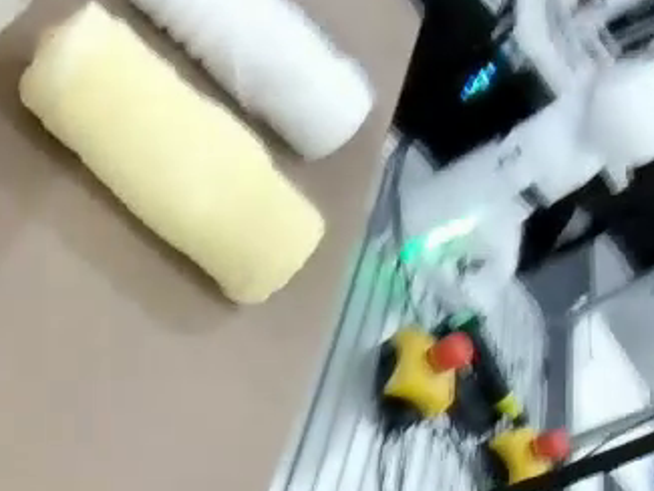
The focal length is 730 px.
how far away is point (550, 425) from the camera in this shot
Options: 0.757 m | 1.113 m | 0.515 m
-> 1.113 m
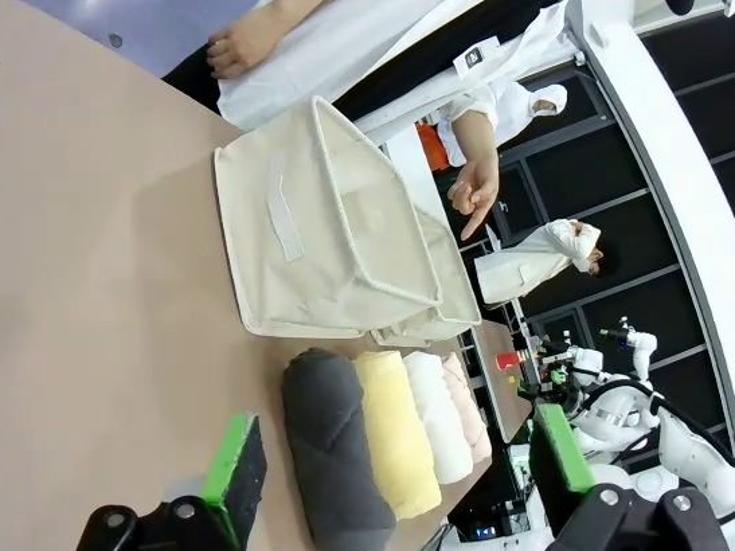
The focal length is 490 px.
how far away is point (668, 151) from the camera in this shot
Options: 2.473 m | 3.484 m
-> 3.484 m
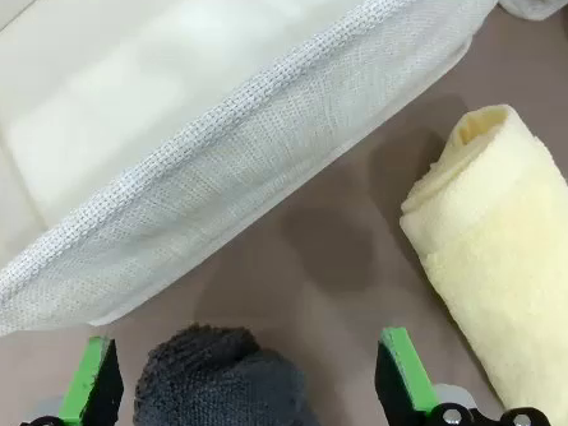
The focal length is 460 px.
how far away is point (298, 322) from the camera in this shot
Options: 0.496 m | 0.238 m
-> 0.238 m
